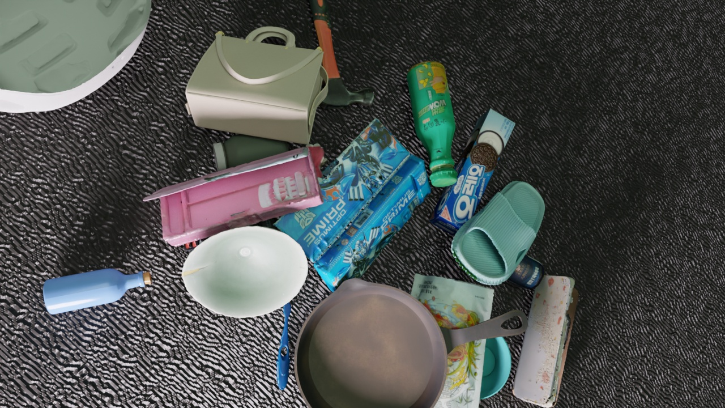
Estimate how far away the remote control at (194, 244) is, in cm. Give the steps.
Opposite edges: (182, 247), (275, 222)
Actual span across the view ≈ 14.8 cm
Span in pixels = √((275 - 182)² + (247 - 222)²) = 96 px
Focal length ≈ 520 px
Distance = focal length × actual span / span in pixels = 520 × 14.8 / 96 = 80.2 cm
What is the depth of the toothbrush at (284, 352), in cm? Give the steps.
Opposite edges: (284, 305), (282, 390)
Actual span across the view ≈ 13.1 cm
Span in pixels = √((284 - 282)² + (390 - 305)²) = 85 px
Distance = focal length × actual span / span in pixels = 520 × 13.1 / 85 = 80.1 cm
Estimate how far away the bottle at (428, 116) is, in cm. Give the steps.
Opposite edges: (424, 62), (444, 187)
Actual span across the view ≈ 21.4 cm
Span in pixels = √((444 - 424)² + (187 - 62)²) = 127 px
Distance = focal length × actual span / span in pixels = 520 × 21.4 / 127 = 87.6 cm
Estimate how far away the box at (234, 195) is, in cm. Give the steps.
Opposite edges: (145, 201), (323, 150)
Actual span across the view ≈ 25.9 cm
Span in pixels = √((323 - 145)² + (201 - 150)²) = 185 px
Distance = focal length × actual span / span in pixels = 520 × 25.9 / 185 = 72.8 cm
